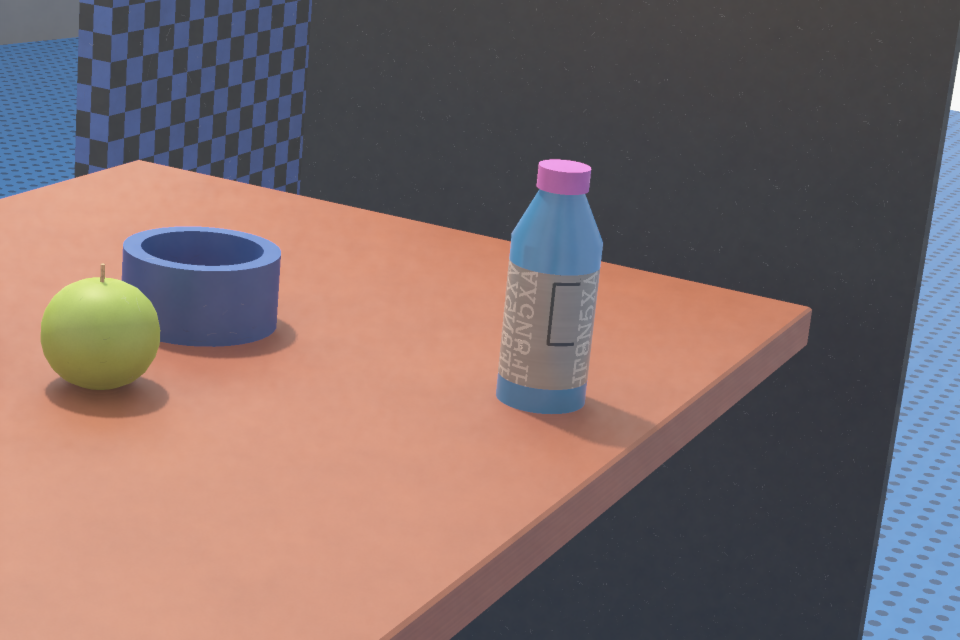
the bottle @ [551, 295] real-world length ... 5.7 inches.
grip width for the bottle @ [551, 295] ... 2.0 inches.
